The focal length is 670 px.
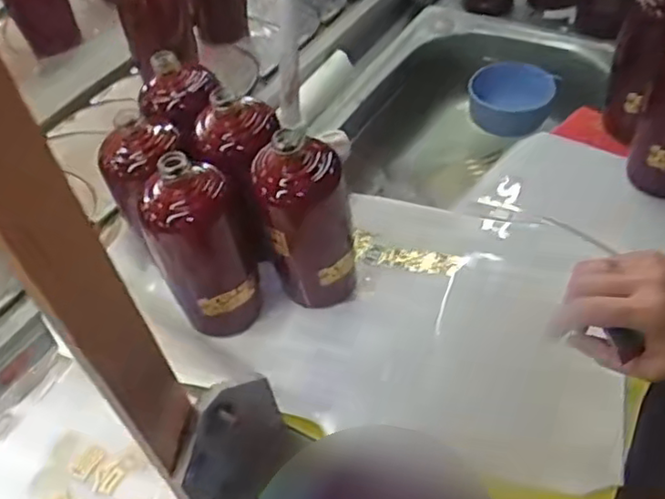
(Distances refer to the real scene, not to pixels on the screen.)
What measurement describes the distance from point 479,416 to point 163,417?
0.302 meters

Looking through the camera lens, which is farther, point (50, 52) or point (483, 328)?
point (50, 52)

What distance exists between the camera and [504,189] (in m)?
0.753

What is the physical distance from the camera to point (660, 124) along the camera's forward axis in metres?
0.677

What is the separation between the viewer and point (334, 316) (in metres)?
0.647

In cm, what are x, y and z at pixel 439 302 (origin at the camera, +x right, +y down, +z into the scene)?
(10.5, 5.2, 65.1)

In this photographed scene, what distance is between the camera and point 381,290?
2.178 feet

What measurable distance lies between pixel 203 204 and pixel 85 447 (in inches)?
9.25

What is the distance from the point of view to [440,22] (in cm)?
105.5

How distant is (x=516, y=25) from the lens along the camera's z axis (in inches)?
39.79

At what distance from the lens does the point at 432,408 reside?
607 millimetres

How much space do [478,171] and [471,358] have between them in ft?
1.250

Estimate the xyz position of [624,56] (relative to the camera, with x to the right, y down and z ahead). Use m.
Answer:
(0.328, -0.216, 0.748)

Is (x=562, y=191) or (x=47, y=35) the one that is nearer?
(x=562, y=191)

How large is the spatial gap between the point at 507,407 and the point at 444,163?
42.7 cm

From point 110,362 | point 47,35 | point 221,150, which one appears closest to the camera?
point 110,362

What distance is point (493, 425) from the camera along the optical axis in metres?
0.596

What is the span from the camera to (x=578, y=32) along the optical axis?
102.7 cm

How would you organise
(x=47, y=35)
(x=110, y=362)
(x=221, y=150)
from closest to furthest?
(x=110, y=362) < (x=221, y=150) < (x=47, y=35)

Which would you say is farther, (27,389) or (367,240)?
(367,240)

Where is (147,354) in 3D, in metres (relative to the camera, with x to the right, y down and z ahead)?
(-0.107, 0.061, 0.384)

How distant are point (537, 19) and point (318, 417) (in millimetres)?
768

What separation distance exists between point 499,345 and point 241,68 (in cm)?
58.2
